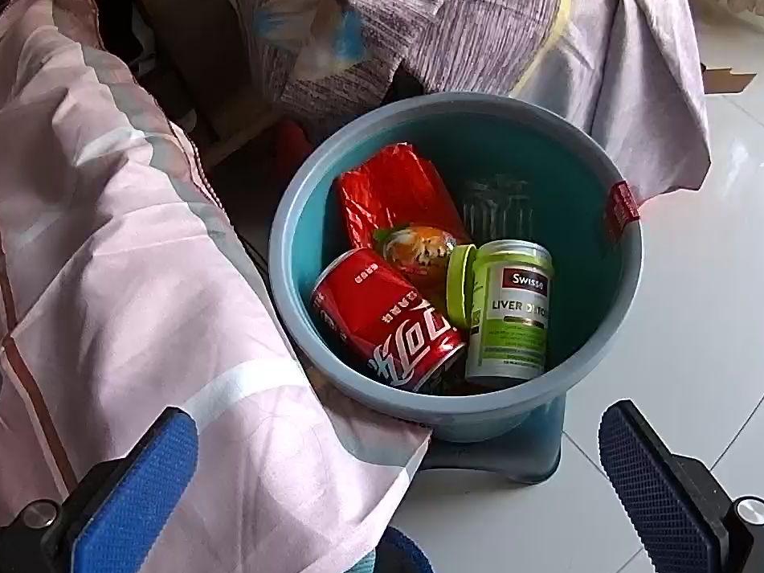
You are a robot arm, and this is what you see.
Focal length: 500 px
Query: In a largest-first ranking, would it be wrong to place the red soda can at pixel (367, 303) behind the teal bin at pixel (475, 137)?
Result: no
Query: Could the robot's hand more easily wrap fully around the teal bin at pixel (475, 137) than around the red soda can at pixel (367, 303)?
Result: no
